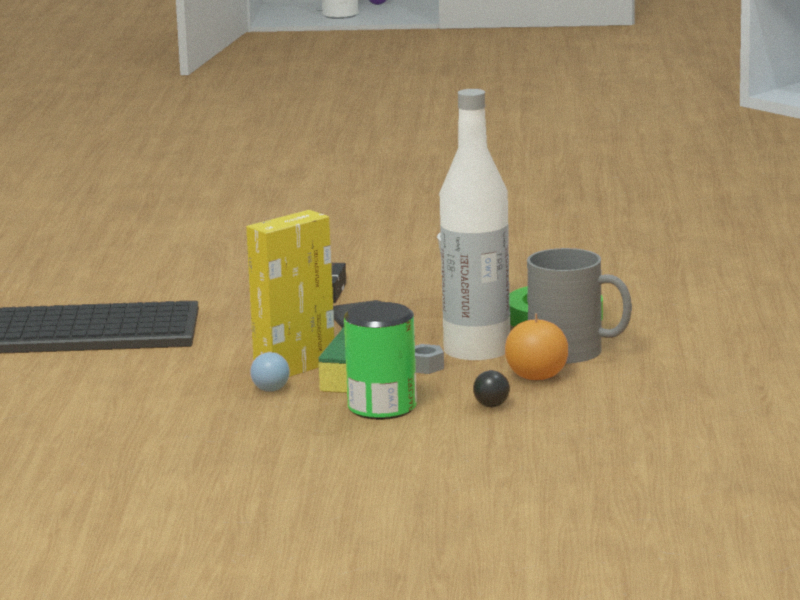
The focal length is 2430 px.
Input: dist the ball @ [491, 388] to the bottle @ [474, 242]?
Output: About 20 centimeters.
Input: Report the depth value at the ball @ [491, 388].
Output: 258 centimeters from the camera.
Input: Distance of the keyboard @ [98, 326] from the lens?
Output: I'd estimate 284 centimeters.
Input: depth from camera for the bottle @ [474, 242]
Output: Looks like 270 centimeters.
Input: please estimate depth for the can @ [380, 360]
Output: I'd say 255 centimeters.
Input: What is the distance between the keyboard @ [98, 326] and the spot at [480, 278], measured point to point?
Output: The distance is about 46 centimeters.
Input: Calculate the distance from the can @ [380, 360] to the spot at [178, 323].
Output: Straight line: 38 centimeters.
